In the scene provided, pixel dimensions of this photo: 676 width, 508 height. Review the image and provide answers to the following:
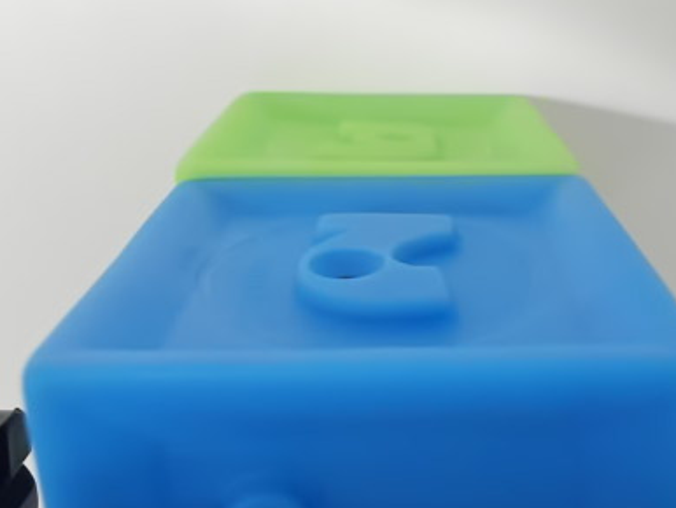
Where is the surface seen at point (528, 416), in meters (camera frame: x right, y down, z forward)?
(0.015, 0.013, 0.069)

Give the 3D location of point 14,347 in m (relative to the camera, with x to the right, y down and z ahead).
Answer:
(-0.063, 0.018, 0.182)

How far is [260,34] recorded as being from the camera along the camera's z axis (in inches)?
6.19

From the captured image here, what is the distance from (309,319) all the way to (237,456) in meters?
0.014

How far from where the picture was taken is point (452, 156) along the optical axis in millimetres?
124

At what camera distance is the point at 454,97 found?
0.156 metres

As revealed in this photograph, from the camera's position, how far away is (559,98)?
0.157m

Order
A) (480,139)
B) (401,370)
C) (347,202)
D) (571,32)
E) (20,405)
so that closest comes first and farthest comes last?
1. (401,370)
2. (347,202)
3. (480,139)
4. (571,32)
5. (20,405)

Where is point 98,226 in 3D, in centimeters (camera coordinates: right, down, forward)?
(-4.5, -0.5, 17.2)

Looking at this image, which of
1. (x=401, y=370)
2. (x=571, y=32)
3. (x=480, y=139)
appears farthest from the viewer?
(x=571, y=32)

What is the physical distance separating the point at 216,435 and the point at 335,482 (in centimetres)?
1.0

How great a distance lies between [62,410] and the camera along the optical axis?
0.069 meters

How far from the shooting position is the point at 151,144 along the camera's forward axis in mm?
166

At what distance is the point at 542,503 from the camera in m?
0.072

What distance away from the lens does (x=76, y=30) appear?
160mm

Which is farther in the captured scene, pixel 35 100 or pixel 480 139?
pixel 35 100

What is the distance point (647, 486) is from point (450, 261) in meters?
0.029

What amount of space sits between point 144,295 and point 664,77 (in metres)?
0.111

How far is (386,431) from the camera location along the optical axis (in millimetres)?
70

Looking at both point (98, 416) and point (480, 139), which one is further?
point (480, 139)

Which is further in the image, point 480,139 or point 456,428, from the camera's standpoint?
point 480,139
